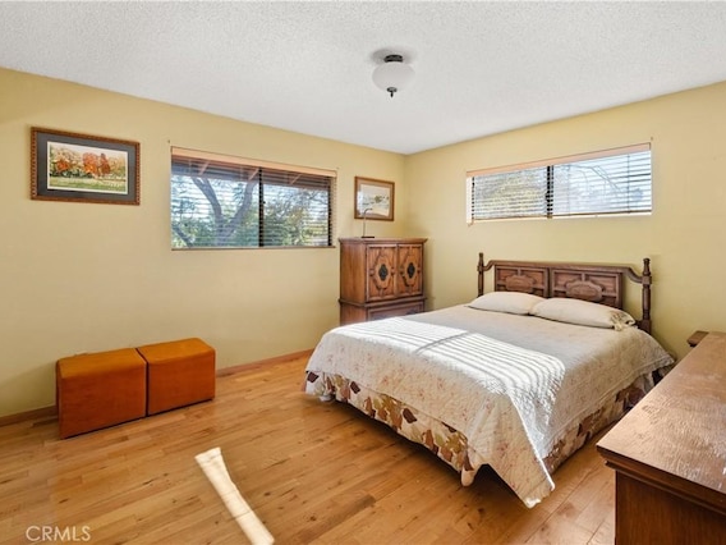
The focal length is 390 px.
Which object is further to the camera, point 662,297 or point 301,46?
point 662,297

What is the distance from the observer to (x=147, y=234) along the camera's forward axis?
10.8 feet

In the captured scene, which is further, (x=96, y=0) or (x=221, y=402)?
(x=221, y=402)

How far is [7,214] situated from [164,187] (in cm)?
105

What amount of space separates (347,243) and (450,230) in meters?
1.28

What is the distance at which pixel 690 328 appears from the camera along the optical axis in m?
3.04

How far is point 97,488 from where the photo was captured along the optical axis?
6.67ft

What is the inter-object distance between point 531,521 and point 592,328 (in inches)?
70.7

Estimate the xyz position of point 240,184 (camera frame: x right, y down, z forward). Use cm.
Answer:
(-121, -87, 387)

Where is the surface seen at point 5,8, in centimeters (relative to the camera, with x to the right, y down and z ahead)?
(-183, -135, 199)

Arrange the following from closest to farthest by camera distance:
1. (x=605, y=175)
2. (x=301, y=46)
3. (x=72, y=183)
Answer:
(x=301, y=46)
(x=72, y=183)
(x=605, y=175)

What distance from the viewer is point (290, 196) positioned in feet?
13.9

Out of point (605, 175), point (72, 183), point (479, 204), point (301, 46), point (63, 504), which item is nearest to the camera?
point (63, 504)

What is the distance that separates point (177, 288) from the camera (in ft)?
11.4

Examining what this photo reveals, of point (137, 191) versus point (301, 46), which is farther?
point (137, 191)

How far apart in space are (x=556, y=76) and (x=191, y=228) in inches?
126

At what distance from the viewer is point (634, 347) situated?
2843 mm

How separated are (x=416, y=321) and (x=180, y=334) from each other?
2.10 metres

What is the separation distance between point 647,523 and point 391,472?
1381 millimetres

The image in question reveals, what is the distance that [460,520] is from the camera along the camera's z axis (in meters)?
1.80

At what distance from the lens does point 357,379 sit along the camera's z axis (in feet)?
9.01

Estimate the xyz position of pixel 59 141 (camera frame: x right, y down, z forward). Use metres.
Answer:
(-2.24, -0.97, 2.88)

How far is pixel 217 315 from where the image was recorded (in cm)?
370
